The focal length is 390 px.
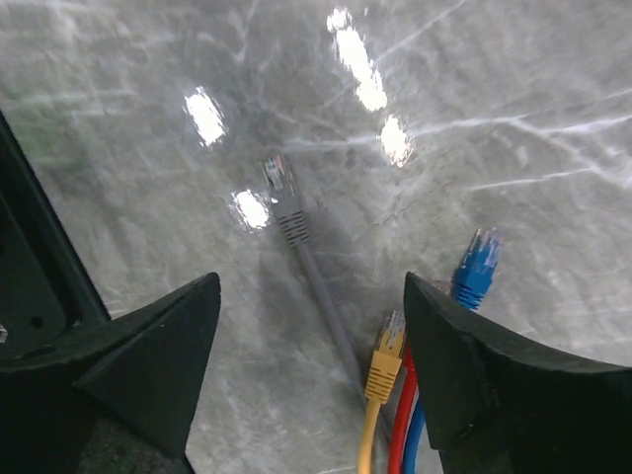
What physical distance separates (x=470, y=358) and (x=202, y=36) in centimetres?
17.9

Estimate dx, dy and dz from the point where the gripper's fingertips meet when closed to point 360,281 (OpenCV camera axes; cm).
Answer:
(2.4, 0.4, 4.0)

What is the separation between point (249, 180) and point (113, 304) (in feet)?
0.32

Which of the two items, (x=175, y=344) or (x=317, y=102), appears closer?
(x=175, y=344)

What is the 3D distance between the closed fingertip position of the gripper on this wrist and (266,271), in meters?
0.05

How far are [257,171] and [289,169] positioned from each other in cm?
1.6

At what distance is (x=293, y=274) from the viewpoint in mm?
191

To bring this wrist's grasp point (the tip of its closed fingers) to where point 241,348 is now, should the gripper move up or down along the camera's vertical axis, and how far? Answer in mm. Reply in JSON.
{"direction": "down", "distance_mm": 39}

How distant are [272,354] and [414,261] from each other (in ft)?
0.28

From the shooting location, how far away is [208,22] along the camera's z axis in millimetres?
180

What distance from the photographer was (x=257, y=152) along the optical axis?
18.6cm

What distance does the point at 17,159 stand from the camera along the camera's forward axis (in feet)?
0.63

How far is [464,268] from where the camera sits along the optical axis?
18.1cm

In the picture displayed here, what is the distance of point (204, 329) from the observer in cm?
12.9

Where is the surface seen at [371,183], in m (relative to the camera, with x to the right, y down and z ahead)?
(0.023, -0.024, 0.184)

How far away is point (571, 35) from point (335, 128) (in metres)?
0.11

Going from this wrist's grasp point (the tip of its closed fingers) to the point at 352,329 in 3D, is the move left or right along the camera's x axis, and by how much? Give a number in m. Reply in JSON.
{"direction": "right", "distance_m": 0.019}

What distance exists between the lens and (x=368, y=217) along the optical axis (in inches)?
7.31

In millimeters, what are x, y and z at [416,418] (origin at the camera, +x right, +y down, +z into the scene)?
(44, 88, 185)

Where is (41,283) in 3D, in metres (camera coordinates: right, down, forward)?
(-0.138, 0.024, 0.188)

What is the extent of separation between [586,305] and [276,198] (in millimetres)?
157

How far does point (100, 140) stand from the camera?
189mm

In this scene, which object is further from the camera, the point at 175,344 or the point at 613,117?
the point at 613,117

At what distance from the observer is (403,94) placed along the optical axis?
17.9 cm
